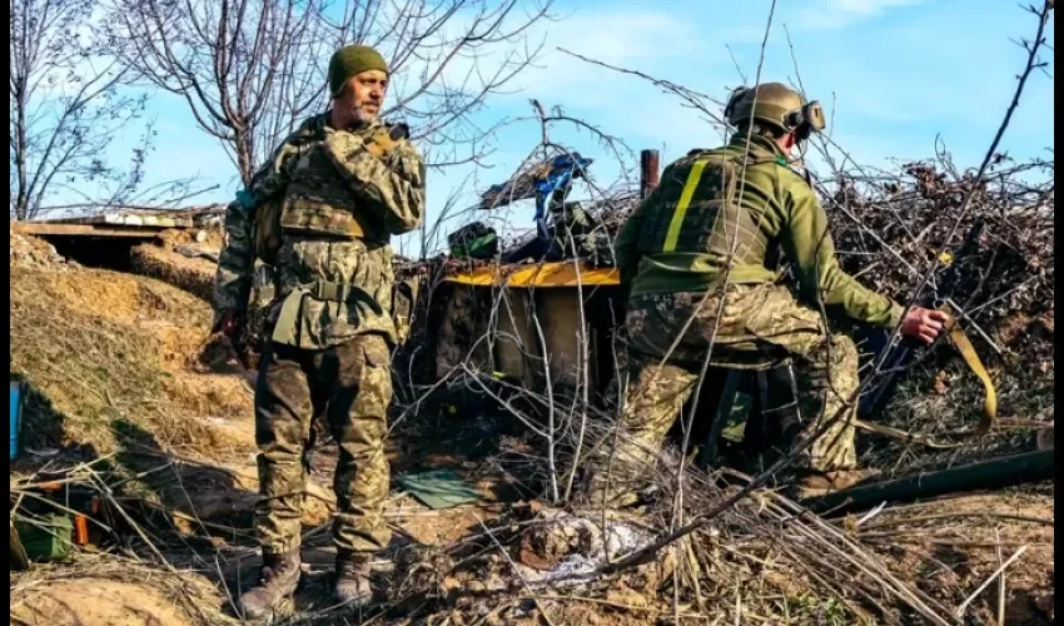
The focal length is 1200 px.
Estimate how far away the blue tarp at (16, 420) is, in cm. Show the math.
Endpoints: (16, 381), (16, 458)
Real span ≈ 34.1 cm
Span in the image = 458 - 381 = 77 px
Distance from the camera = focal length · real span / span in the image = 1200 · 34.1 / 77 = 531.4 cm
